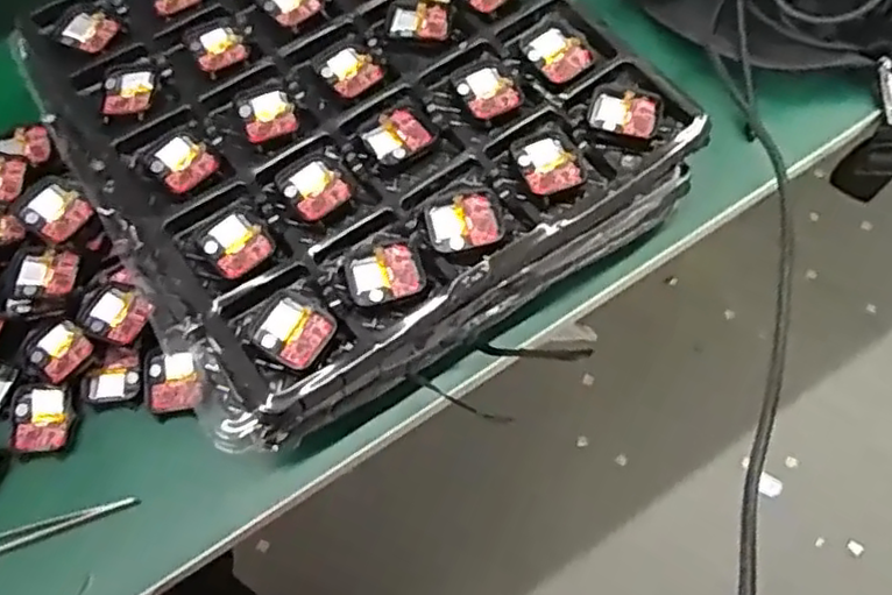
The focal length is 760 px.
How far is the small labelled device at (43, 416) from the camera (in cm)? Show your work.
Endpoints: (43, 385), (43, 455)
True span ≈ 4.2 cm
Apparent span = 455 − 385 = 70 px
Distance = focal length × true span / apparent span = 760 × 4.2 / 70 = 45.6 cm
